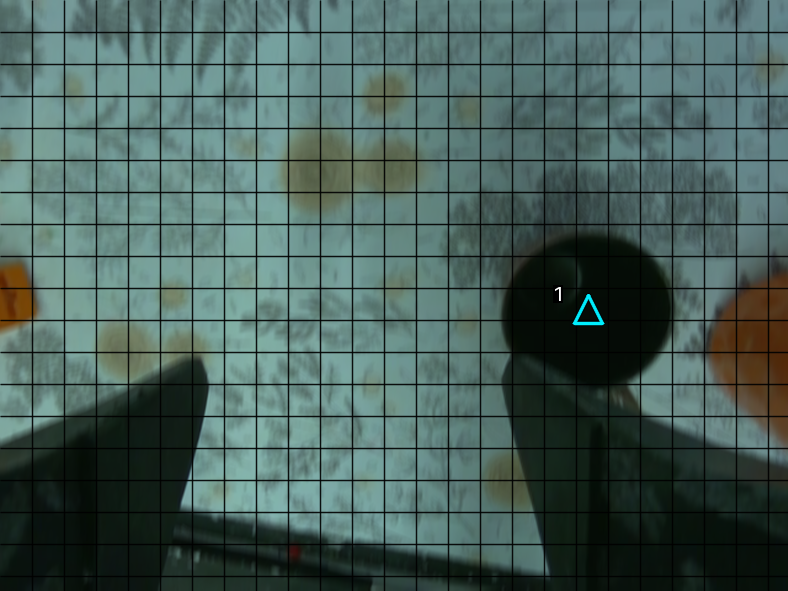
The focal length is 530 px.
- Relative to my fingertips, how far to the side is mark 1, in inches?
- 4.8 inches to the right
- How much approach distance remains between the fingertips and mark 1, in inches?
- around 3.8 inches
